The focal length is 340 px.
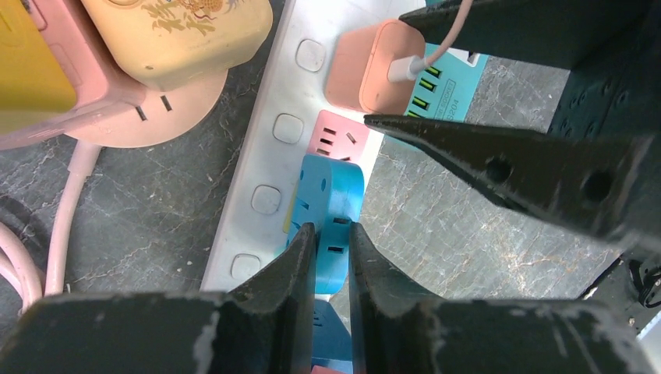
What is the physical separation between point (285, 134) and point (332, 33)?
0.202 feet

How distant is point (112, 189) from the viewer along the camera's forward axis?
0.625 feet

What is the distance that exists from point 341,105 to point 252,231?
8.6 centimetres

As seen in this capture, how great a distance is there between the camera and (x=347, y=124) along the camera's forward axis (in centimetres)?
19.9

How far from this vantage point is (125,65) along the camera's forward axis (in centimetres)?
11.0

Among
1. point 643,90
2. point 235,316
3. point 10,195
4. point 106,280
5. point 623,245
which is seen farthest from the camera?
point 106,280

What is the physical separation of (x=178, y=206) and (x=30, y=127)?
10.2 centimetres

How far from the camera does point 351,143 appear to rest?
0.202 metres

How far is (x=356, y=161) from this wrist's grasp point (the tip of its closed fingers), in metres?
0.068

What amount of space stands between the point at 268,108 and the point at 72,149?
0.108m

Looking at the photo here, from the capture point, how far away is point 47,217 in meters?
0.182

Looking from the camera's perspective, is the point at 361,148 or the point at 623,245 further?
the point at 361,148

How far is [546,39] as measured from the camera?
0.127m

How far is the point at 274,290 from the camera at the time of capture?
0.078 metres

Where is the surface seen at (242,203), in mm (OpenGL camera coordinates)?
(-52, -9, -188)

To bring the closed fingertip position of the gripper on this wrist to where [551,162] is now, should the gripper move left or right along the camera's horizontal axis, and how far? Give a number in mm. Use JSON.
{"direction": "right", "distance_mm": 57}

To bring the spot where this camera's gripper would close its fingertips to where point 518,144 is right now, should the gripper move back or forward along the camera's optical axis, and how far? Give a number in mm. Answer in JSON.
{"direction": "back", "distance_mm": 53}

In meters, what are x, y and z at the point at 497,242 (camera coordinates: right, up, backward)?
(0.146, -0.049, -0.304)

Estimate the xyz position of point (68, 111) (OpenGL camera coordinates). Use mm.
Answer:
(-84, 24, -105)

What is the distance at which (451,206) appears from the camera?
10.90 inches

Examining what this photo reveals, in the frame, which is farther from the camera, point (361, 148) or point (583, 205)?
point (361, 148)

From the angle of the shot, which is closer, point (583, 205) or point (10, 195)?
point (583, 205)

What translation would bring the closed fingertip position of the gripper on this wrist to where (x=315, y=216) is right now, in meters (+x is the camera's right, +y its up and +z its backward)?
(-0.007, 0.006, -0.004)

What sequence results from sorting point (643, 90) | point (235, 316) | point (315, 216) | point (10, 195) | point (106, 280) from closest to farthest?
1. point (235, 316)
2. point (643, 90)
3. point (315, 216)
4. point (10, 195)
5. point (106, 280)

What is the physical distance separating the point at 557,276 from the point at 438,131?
0.310m

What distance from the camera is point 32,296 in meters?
0.165

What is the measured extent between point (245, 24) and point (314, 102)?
0.245ft
